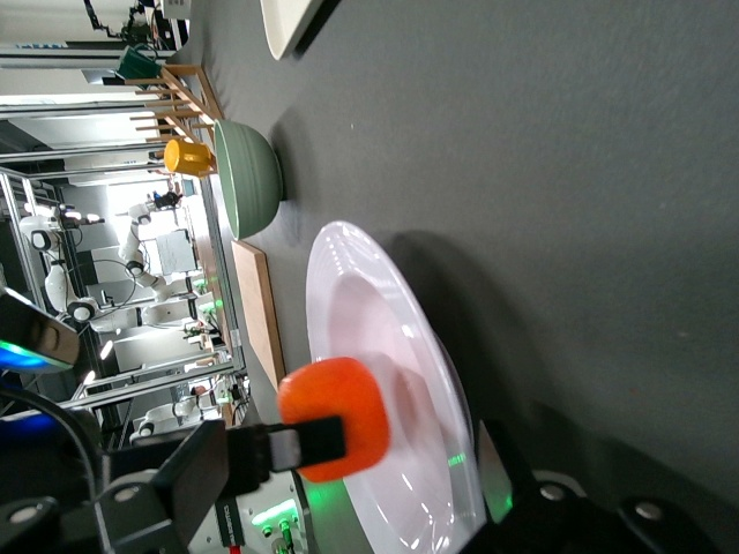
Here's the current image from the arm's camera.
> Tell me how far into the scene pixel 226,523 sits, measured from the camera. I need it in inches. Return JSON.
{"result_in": 30.7}
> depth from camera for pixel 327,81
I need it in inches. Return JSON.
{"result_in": 12.2}
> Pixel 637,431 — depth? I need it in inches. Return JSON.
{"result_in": 5.2}
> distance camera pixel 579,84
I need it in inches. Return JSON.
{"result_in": 5.1}
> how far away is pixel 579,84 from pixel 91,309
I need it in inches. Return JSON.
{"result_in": 104.9}
